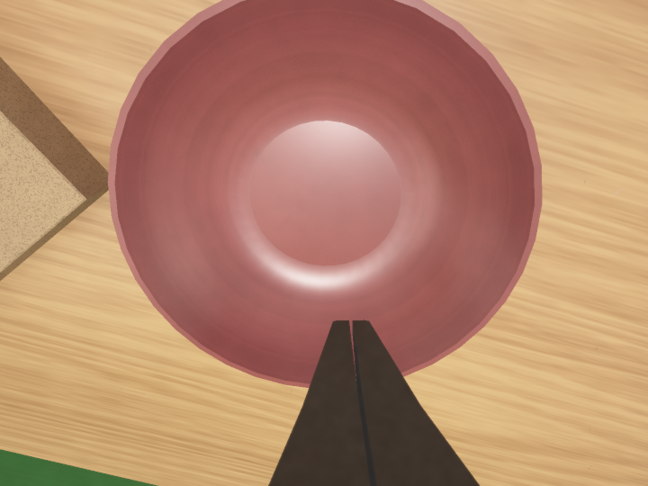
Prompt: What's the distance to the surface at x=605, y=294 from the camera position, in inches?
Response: Roughly 9.2 in from the viewpoint.

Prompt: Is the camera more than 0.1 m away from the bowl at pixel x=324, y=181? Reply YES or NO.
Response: YES

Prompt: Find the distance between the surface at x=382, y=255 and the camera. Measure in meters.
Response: 0.225 m or so.

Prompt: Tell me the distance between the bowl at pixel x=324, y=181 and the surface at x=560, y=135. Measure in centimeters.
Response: Looks like 11.8 cm.

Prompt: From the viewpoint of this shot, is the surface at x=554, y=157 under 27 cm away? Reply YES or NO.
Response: YES

